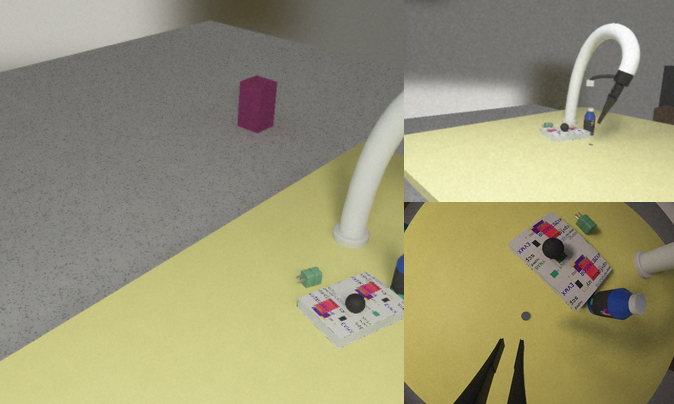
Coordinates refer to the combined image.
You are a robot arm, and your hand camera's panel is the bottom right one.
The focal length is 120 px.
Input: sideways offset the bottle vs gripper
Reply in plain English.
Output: Roughly 15.0 cm to the right for the bottle.
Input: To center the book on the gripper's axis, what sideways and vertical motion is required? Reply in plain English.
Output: Move 8.5 cm to the right and 7.6 cm up to align with the book.
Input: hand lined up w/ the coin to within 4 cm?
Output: Yes
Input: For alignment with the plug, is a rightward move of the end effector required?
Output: Yes
